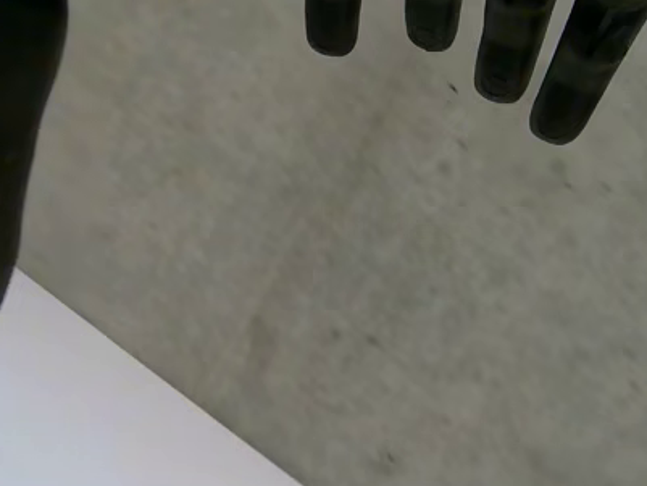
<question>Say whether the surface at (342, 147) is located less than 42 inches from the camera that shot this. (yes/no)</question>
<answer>yes</answer>
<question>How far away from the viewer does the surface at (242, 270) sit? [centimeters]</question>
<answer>69.8 centimeters</answer>
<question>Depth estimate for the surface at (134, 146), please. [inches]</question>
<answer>29.8 inches</answer>
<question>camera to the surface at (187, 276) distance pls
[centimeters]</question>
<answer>72.0 centimeters</answer>
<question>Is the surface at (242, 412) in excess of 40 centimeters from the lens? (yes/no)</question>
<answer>yes</answer>
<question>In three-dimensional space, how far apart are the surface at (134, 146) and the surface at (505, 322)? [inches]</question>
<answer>18.4 inches</answer>
